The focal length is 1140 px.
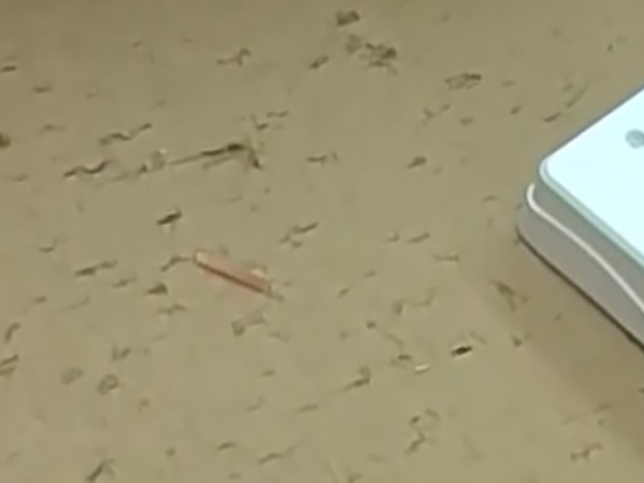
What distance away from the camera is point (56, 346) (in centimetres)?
27.0

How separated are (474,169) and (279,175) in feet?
0.170

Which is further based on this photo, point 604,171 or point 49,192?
point 49,192

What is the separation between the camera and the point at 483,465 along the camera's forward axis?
252 millimetres

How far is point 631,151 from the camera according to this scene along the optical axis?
271mm

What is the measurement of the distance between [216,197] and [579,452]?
0.361 ft

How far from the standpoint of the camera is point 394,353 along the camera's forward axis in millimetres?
269

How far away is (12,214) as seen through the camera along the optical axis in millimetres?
291

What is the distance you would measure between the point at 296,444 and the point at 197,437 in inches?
0.86

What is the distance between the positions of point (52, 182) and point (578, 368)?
0.462 ft

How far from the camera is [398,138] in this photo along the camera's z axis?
0.306 m

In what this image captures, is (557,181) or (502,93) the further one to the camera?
(502,93)

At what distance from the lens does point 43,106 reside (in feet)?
1.024

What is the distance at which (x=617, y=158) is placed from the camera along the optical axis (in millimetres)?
270

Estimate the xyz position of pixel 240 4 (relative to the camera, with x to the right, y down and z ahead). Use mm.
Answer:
(-25, -71, 337)

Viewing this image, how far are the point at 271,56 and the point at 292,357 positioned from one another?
0.323 feet

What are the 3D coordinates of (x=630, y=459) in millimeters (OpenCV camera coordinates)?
(68, 48, 254)

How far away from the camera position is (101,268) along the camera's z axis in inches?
11.10

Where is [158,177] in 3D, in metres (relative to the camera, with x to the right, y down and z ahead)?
(-0.043, -0.017, 0.300)

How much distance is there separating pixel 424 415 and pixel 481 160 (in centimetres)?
7.7

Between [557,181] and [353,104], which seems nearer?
[557,181]
